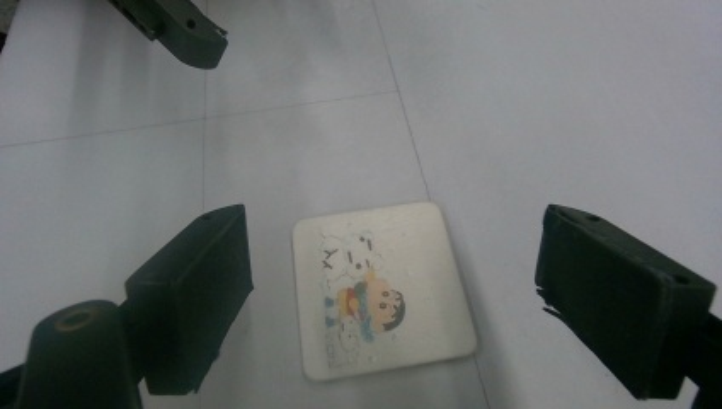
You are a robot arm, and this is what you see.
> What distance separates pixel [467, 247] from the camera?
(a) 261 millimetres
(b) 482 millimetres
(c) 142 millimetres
(c)
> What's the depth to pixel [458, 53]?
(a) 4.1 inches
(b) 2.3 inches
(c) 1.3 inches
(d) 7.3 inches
(d)
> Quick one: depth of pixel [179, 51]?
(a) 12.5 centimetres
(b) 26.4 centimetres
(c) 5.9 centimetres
(a)
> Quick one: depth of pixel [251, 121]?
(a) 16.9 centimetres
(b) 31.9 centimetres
(a)
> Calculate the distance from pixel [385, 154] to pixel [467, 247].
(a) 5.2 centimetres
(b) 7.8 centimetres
(a)
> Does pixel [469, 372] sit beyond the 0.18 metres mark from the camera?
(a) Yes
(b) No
(b)
